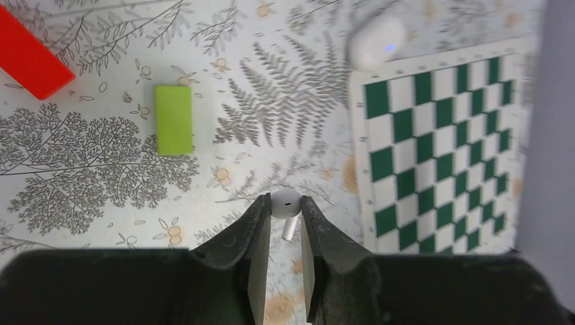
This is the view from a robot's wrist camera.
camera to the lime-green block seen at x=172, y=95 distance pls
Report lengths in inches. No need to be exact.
8 inches
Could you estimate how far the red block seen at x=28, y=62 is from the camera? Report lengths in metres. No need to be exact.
0.17 metres
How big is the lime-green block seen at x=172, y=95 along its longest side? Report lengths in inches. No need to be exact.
2 inches
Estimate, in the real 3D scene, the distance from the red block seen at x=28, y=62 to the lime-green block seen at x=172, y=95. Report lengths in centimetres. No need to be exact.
8 centimetres
